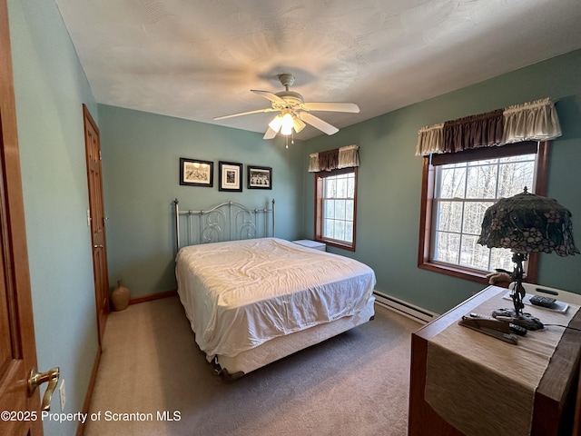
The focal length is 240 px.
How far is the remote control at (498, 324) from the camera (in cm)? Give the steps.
Opposite edges: (463, 318), (526, 333)
Real size across the view ≈ 31.2 cm
Size in the image = sqrt((526 - 463)^2 + (333 - 318)^2) = 65 px
Distance from the camera = focal length * real size / size in the image = 240 * 31.2 / 65 = 115.2 cm
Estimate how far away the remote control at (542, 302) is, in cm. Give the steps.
Opposite edges: (529, 299), (556, 305)
Real size across the view ≈ 16.5 cm
Size in the image = sqrt((556 - 529)^2 + (305 - 299)^2) = 28 px
Distance from the camera = focal length * real size / size in the image = 240 * 16.5 / 28 = 141.4 cm
